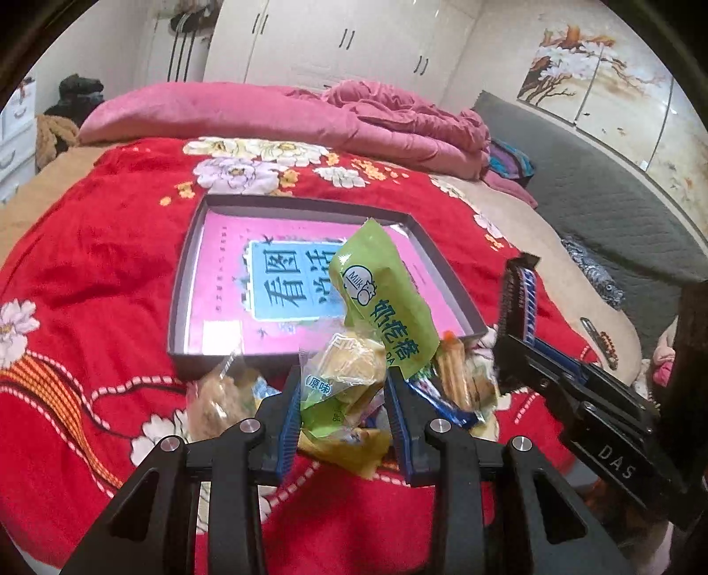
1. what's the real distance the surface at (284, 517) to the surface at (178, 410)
Somewhere around 103 mm.
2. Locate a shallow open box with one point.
(186, 283)
